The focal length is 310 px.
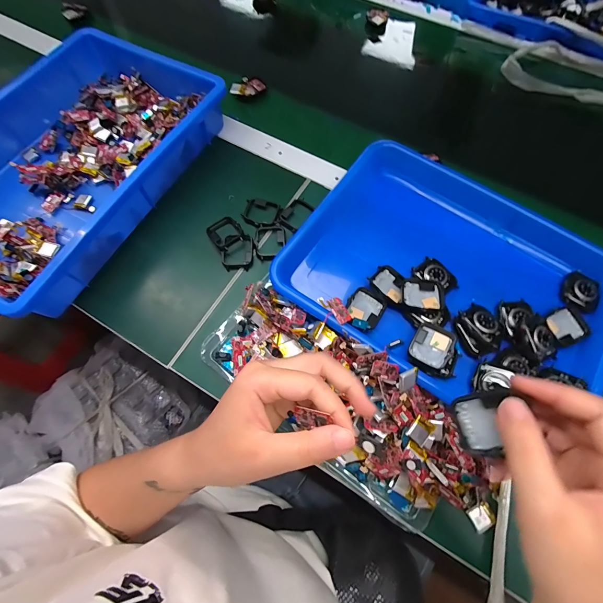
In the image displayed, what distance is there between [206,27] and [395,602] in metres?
1.740

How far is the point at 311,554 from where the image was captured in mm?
358

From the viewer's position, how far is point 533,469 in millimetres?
163

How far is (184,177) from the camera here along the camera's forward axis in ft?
1.379

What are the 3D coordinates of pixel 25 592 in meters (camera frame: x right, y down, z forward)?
(-0.159, 0.167, 0.178)

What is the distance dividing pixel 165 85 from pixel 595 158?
1.972m

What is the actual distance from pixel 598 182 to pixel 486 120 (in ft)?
2.068

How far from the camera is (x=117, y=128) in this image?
43.3 centimetres

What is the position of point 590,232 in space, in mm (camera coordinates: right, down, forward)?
(1519, -361, 1631)

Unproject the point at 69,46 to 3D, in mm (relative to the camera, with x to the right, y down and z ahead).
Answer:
(-317, -348, 423)

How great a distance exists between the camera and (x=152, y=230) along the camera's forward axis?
1.348 feet

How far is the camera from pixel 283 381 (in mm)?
190

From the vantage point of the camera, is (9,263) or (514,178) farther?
(514,178)

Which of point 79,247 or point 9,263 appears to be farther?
point 9,263

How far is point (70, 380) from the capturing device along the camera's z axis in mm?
875

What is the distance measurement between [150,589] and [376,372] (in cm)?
21.5

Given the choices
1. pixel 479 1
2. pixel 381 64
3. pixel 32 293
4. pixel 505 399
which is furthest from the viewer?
pixel 381 64

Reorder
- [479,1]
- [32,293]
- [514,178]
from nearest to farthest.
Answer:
[32,293], [479,1], [514,178]

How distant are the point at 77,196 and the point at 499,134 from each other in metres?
2.059

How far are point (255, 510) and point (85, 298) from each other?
13.26 inches

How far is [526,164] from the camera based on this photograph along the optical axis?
5.639 feet

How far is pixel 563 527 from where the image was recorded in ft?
0.499

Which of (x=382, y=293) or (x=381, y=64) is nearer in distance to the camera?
(x=382, y=293)
